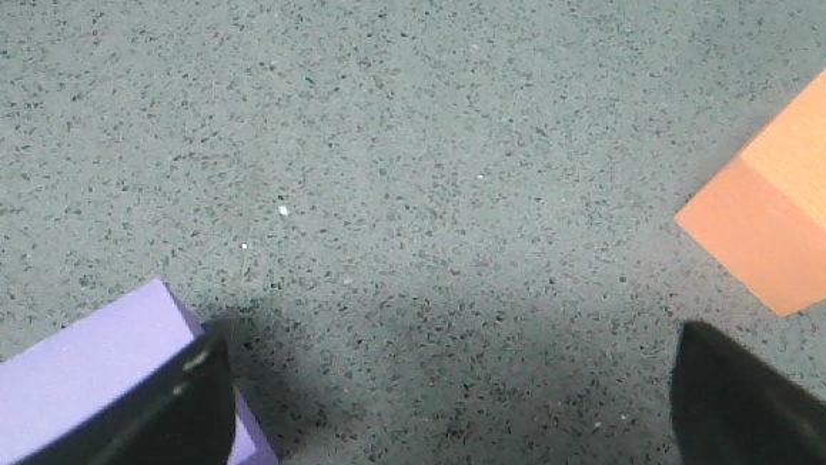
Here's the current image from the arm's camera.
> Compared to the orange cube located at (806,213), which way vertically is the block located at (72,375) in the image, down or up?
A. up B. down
B
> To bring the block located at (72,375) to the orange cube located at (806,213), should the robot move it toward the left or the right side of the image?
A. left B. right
B
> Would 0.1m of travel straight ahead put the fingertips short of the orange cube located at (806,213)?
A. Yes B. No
A
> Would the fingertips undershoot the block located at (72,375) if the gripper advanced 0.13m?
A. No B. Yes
A
